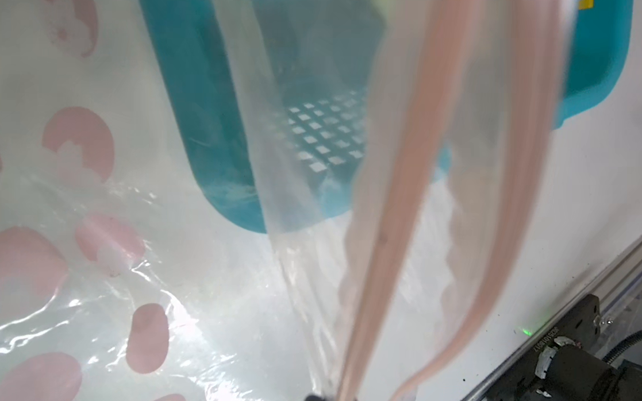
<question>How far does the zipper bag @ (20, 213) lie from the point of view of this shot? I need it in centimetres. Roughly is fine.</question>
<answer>Somewhere near 20 cm.</answer>
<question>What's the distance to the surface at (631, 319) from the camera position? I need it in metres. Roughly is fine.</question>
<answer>Close to 0.55 m.</answer>
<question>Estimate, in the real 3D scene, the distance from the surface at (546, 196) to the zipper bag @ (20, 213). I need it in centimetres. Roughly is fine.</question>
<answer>Roughly 44 cm in a straight line.</answer>
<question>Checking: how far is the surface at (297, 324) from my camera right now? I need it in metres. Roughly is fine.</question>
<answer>Maybe 0.29 m.</answer>
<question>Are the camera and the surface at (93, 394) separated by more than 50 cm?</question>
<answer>No.</answer>
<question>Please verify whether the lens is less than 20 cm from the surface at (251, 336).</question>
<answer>No.</answer>
